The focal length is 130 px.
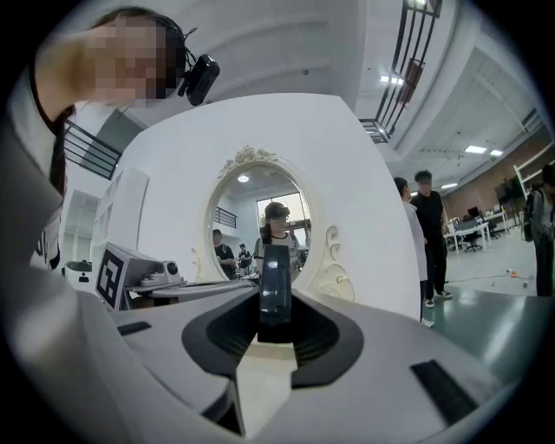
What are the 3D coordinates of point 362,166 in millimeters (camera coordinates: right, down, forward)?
(342, -220, 450)

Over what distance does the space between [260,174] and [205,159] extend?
1.221 feet

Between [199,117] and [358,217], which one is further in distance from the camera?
[199,117]

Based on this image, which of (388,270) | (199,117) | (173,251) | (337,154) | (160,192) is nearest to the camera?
(388,270)

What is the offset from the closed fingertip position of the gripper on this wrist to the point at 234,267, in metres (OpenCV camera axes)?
(-0.170, 0.135, 0.403)

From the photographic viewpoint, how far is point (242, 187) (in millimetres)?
577

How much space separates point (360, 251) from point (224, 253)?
52.5 cm

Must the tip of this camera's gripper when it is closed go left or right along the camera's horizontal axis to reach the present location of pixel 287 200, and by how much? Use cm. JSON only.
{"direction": "right", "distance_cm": 4.5}

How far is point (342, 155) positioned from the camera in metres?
0.477

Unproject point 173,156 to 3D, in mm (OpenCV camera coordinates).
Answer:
(-793, -495, 778)

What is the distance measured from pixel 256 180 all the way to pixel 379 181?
1.673 feet

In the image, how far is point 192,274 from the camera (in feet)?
1.634

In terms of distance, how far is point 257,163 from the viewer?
1.780 ft

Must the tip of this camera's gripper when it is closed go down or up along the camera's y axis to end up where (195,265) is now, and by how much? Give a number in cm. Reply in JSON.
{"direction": "down", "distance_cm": 13.7}

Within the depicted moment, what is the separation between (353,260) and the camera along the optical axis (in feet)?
1.270

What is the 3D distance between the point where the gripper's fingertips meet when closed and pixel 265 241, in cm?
39.9

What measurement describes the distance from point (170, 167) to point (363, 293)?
128.3cm

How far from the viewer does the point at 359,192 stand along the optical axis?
43.2 centimetres

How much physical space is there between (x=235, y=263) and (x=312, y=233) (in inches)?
12.98

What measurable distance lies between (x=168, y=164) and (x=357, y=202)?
1210 millimetres

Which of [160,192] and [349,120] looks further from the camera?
[160,192]

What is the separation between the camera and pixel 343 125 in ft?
1.685

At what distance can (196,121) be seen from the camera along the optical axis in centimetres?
83.2

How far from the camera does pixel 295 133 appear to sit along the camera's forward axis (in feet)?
1.798

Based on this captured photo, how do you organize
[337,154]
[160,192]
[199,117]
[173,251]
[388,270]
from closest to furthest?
[388,270] → [337,154] → [173,251] → [160,192] → [199,117]

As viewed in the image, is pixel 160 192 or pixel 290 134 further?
pixel 160 192

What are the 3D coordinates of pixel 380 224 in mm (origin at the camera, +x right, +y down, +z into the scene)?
(361, 8, 394)
